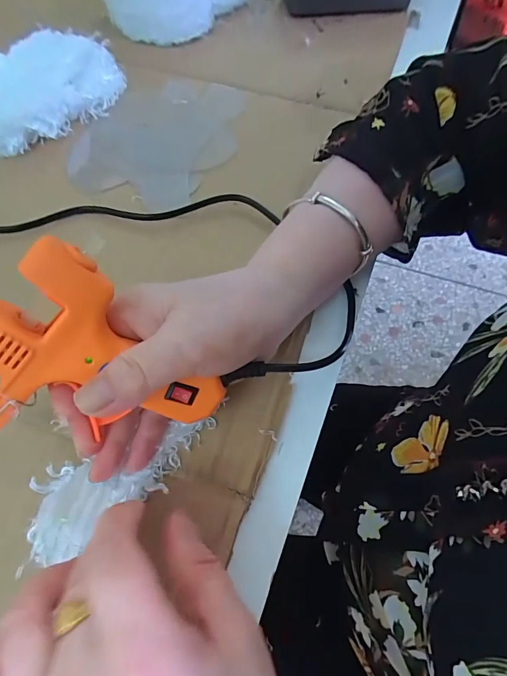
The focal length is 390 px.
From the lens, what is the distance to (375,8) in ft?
1.520

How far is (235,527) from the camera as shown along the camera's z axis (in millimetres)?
210

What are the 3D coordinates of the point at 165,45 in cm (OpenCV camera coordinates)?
(-9.3, -29.7, 43.8)

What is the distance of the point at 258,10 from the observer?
1.559 ft

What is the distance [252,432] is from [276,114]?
30.7 centimetres

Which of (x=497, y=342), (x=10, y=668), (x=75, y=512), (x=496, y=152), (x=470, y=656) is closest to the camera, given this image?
(x=10, y=668)

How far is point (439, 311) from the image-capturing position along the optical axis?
1240 mm

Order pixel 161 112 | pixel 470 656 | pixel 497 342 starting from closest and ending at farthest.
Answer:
pixel 470 656, pixel 497 342, pixel 161 112

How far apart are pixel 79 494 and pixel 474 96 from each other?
1.021 feet

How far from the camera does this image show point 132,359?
169 mm

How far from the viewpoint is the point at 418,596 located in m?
0.231

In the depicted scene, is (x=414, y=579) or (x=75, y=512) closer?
(x=75, y=512)

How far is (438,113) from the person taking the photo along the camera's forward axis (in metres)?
0.246

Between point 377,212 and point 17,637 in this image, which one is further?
point 377,212

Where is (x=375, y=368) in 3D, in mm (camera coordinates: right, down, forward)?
(346, 100, 1144)

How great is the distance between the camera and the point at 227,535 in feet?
0.681

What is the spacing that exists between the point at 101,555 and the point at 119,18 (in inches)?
19.99

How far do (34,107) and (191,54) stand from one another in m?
0.181

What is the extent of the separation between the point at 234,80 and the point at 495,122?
0.310 m

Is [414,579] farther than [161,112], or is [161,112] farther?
[161,112]

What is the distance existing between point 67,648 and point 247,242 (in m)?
0.275

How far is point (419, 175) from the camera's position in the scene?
24.9 cm

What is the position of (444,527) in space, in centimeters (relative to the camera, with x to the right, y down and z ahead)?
(10.5, 10.7, 21.3)
